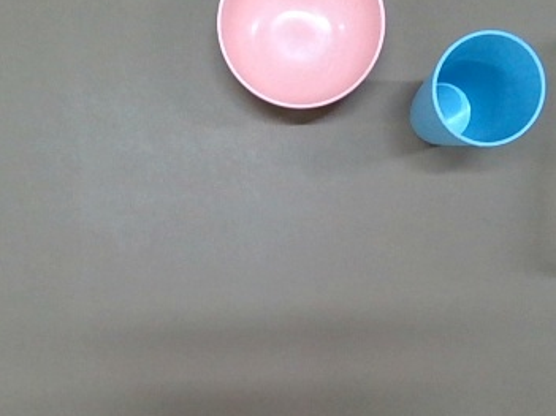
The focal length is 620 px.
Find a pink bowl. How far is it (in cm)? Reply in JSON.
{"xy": [301, 10], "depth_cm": 52.4}
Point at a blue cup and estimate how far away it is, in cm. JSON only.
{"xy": [482, 97], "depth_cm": 51.5}
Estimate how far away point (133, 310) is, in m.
0.563
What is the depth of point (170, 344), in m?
0.565
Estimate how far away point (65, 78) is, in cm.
54.7
